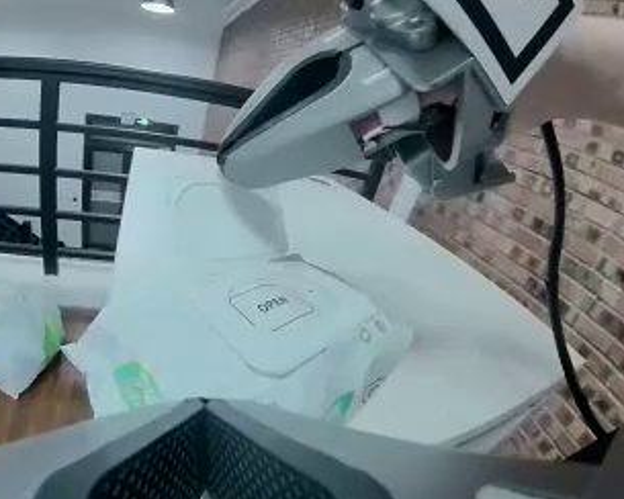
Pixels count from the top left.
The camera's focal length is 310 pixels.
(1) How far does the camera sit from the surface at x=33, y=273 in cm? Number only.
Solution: 98
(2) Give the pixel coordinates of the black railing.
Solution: x=50, y=154
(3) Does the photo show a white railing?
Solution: no
